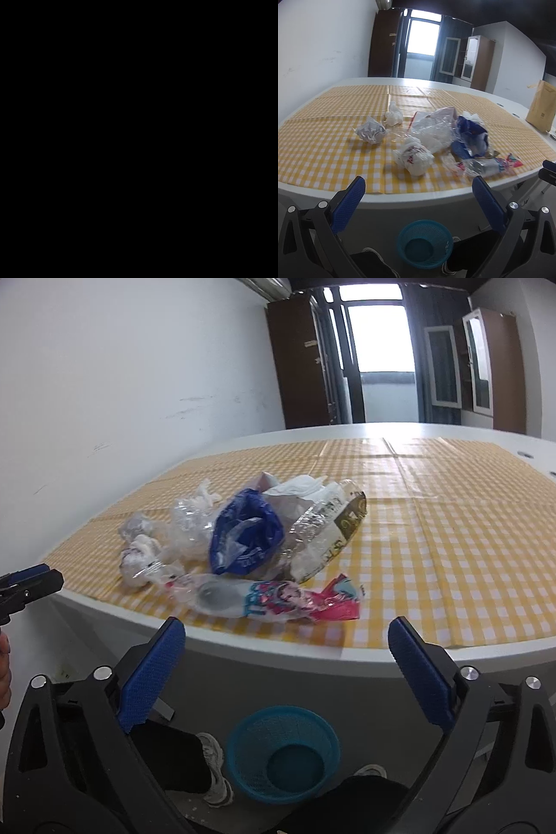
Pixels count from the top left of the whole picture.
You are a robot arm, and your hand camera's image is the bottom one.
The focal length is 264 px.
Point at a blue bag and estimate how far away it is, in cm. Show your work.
Location: (246, 534)
Edges: (210, 568), (271, 507)
Span in pixels = √((271 − 210)² + (568 − 507)²) = 86 px
Actual span ≈ 8.7 cm
Depth = focal length × actual span / span in pixels = 264 × 8.7 / 86 = 26.7 cm
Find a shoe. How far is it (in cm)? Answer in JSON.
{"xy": [216, 770], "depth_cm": 56.3}
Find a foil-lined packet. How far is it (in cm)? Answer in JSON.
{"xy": [331, 529], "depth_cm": 27.2}
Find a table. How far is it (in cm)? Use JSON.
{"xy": [374, 663], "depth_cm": 16.3}
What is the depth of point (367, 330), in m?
2.481
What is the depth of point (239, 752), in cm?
52.7
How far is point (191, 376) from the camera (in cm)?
107.5
